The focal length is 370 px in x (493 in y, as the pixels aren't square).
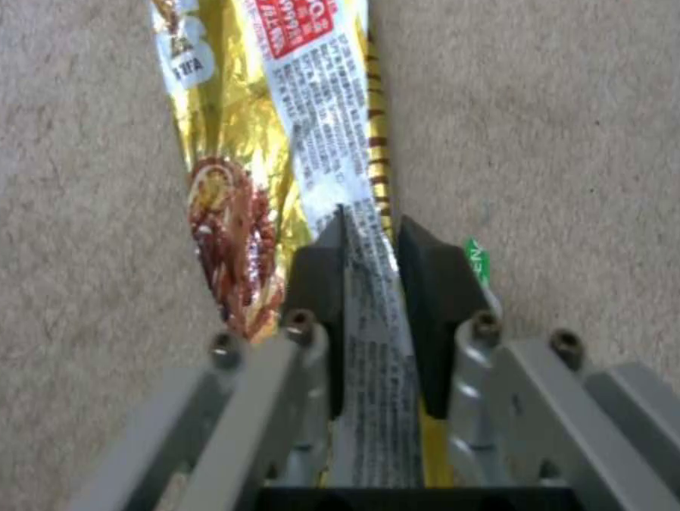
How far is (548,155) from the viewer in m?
0.143

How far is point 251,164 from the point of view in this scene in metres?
0.128

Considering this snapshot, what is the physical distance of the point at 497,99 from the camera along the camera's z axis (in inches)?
5.78

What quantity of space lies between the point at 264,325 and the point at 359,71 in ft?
0.238

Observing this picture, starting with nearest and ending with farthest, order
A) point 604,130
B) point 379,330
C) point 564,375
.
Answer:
point 564,375
point 379,330
point 604,130

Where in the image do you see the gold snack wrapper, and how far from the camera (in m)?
[285, 93], 0.129 m

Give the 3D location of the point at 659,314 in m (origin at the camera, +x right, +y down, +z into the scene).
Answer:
(0.118, 0.016, 0.133)

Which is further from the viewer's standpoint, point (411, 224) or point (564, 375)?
point (411, 224)

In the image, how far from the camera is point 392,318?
0.378ft

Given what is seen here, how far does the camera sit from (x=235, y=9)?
0.132 meters

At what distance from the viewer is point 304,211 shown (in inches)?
4.92

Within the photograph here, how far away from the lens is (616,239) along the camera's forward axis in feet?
0.452

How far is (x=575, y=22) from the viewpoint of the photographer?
151 millimetres

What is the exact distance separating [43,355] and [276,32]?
121mm

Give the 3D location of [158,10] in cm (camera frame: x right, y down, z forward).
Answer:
(-6.5, -6.6, 13.1)

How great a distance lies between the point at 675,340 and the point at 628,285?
0.021 meters

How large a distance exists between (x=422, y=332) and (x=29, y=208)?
15.3 cm

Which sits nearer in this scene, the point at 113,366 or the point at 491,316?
the point at 491,316
